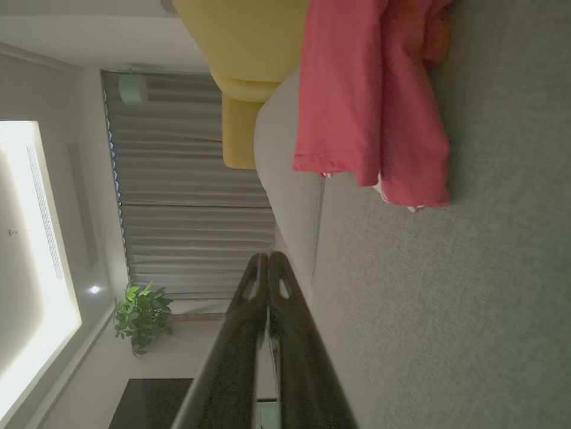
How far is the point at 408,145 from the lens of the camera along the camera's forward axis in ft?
0.549

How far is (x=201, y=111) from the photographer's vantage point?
11.544ft

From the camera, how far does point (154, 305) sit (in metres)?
3.209

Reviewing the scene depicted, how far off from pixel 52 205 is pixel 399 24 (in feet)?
11.536

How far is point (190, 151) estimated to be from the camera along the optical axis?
11.898 feet

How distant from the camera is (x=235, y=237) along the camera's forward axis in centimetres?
402.2

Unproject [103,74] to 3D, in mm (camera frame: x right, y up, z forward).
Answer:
(-2054, 1581, 3256)

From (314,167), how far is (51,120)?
3531 mm

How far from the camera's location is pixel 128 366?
289.9 centimetres

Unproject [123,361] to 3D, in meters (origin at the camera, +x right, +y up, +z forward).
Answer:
(-1.780, -1.615, 2.959)

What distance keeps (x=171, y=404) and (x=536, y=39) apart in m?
3.107

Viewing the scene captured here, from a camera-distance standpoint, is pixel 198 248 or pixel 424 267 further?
pixel 198 248

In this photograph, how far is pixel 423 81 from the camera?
0.159 m

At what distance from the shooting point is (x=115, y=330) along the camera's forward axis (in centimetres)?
338.9

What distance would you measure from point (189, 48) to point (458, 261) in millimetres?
2583

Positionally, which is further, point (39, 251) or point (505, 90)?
point (39, 251)

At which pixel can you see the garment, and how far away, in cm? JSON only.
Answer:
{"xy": [372, 112], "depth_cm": 16.8}

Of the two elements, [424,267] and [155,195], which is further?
[155,195]
